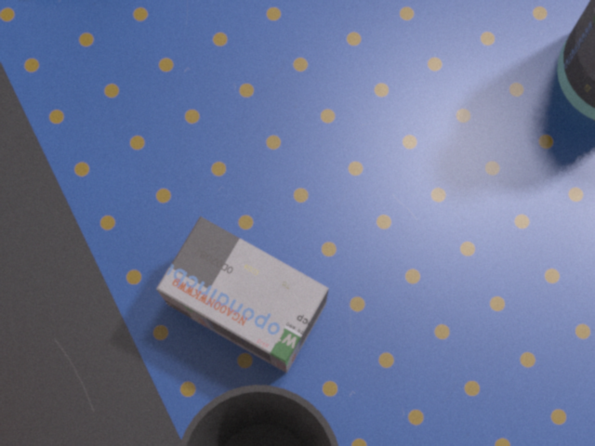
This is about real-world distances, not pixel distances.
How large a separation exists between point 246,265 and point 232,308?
0.86 inches

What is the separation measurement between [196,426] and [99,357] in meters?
0.101

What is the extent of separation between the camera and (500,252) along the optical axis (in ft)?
2.087

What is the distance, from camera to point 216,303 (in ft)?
1.887

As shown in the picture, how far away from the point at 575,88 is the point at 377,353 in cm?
17.1

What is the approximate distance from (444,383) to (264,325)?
0.108m

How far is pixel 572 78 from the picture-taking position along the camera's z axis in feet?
2.074

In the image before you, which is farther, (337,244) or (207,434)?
(337,244)

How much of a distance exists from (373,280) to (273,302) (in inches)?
3.03

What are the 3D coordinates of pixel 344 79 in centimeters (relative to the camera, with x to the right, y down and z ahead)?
(2.5, -7.7, 65.5)

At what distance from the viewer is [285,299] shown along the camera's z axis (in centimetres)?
57.5

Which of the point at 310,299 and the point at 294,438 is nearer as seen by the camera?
the point at 310,299

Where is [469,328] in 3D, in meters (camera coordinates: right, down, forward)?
(0.088, 0.054, 0.628)

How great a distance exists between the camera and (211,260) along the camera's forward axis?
579 mm

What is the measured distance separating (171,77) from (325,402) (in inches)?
7.51

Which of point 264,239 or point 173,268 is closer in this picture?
point 173,268

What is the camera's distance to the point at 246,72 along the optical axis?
0.656 m

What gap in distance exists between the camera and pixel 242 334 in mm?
572

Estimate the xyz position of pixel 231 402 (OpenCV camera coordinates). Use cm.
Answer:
(-3.0, 8.1, 55.5)

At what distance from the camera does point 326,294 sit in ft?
1.926

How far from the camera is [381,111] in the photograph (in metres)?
0.652
